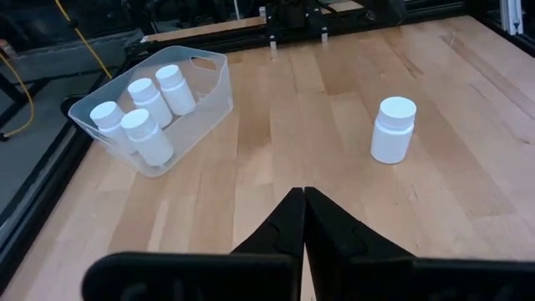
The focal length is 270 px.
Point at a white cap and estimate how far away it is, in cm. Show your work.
Pixel: (396, 114)
Edges: (380, 108), (414, 117)
Span in the image = sqrt((414 - 380)^2 + (117 - 108)^2) = 35 px
Physical span: about 3.4 cm
Distance = focal length * physical span / span in the image = 270 * 3.4 / 35 = 26.2 cm
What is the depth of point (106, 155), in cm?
40.1
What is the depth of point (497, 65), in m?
0.412
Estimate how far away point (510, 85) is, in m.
0.377
